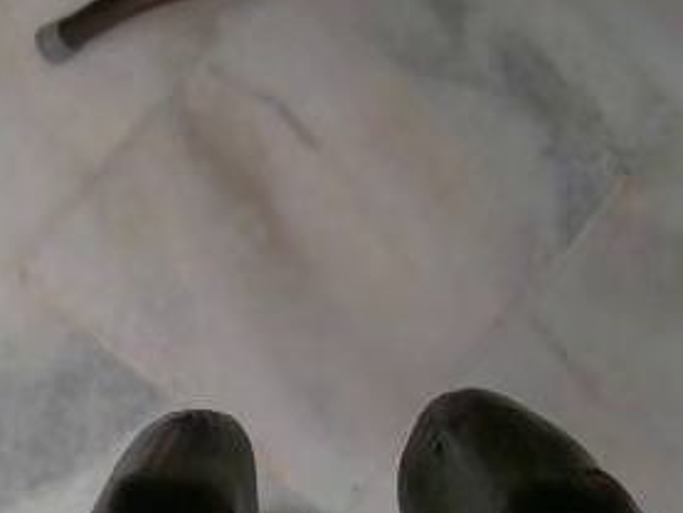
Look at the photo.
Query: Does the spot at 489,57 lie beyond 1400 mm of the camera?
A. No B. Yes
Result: A
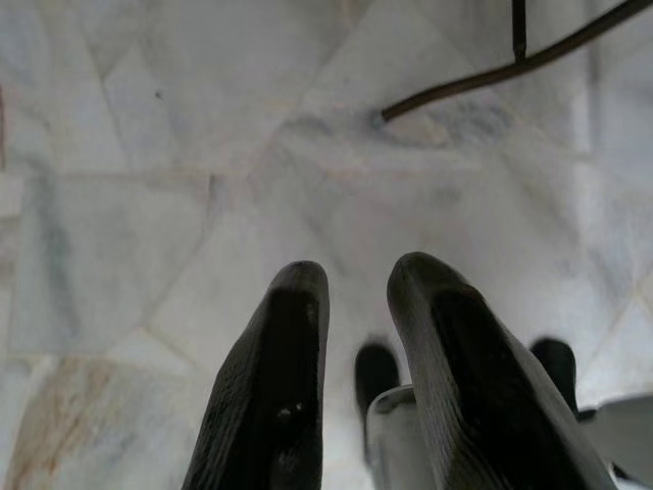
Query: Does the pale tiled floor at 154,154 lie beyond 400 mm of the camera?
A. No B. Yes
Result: B
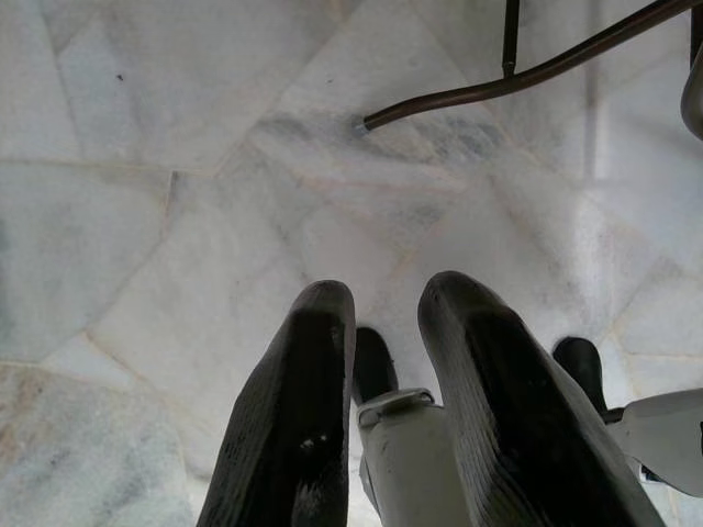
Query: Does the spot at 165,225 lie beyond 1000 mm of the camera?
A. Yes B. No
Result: B
